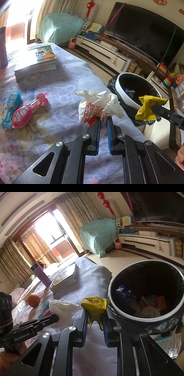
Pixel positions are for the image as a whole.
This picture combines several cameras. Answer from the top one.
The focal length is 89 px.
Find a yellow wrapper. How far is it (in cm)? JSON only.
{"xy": [147, 110], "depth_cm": 14.6}
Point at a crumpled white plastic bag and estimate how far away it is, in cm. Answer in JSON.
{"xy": [98, 106], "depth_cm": 11.2}
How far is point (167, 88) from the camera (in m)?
0.917
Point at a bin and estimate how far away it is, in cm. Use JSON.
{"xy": [120, 88], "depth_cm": 24.3}
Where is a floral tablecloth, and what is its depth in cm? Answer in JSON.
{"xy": [68, 76], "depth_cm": 24.4}
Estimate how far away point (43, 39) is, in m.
1.242
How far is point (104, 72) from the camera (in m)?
1.240
